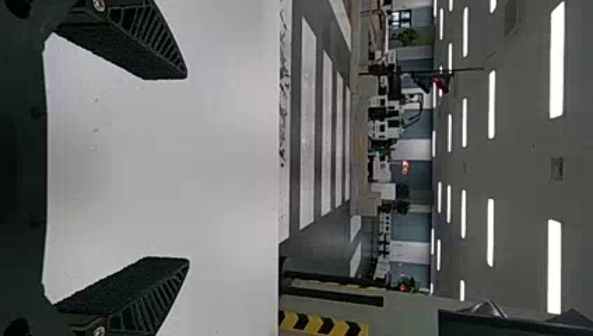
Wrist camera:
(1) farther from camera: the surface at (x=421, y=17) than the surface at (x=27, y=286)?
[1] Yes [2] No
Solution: 1
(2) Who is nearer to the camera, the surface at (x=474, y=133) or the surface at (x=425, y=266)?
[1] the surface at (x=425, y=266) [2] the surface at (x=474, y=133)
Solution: 2
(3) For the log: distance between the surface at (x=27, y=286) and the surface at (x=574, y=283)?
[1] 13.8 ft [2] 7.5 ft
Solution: 1
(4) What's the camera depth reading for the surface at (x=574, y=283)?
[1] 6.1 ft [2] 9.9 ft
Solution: 2
